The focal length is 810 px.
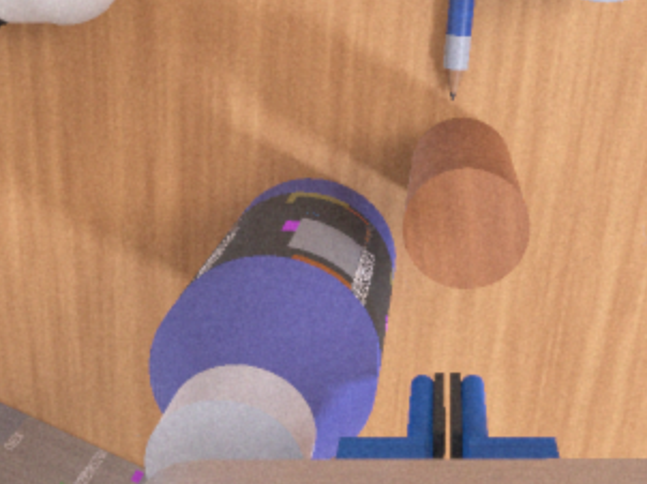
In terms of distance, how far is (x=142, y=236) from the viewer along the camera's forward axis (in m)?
0.264

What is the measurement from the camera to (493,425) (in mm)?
271

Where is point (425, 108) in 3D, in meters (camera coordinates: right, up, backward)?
(0.030, 0.040, -0.237)

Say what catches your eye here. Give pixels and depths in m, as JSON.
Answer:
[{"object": "cylinder", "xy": [463, 206], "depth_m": 0.185}, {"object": "bottle", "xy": [277, 333], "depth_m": 0.169}]

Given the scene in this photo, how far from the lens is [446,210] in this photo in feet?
0.610

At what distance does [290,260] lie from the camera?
18.7cm

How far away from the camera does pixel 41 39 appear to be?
0.247 m

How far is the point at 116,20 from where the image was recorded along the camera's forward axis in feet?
0.792

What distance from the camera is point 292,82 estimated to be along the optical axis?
240 mm

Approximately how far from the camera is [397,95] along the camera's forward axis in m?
0.237
